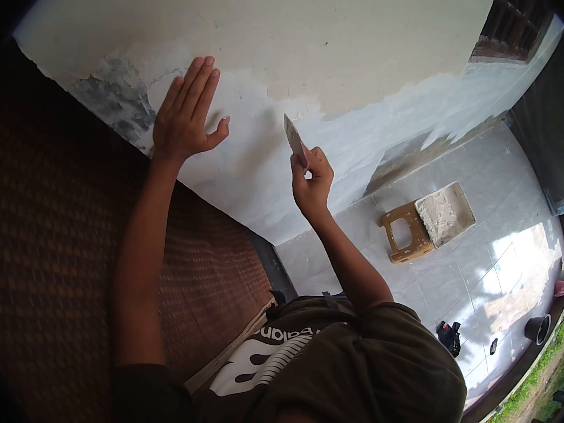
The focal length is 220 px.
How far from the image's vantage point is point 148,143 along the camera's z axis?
30.1 cm

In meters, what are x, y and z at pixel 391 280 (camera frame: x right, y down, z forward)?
(0.767, 0.483, 1.333)

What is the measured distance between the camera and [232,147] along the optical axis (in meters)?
0.428

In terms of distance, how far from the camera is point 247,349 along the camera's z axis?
0.291 meters

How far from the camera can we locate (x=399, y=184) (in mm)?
1545

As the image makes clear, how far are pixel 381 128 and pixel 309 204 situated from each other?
1.554 feet

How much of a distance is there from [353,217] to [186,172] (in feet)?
4.348

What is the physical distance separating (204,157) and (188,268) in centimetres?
37.9

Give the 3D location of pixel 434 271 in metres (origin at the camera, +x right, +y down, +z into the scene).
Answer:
(1.152, 0.454, 1.294)

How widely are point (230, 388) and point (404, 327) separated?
255 millimetres

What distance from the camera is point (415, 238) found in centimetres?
102.5

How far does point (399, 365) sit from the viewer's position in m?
0.158

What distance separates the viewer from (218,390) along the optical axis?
7.74 inches

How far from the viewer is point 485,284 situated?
1.188m

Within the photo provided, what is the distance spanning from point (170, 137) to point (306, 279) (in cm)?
129.5

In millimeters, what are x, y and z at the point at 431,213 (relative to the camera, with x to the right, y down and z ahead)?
(808, 3, 966)

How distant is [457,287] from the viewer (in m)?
1.221

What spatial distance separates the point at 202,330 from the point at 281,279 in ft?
3.660
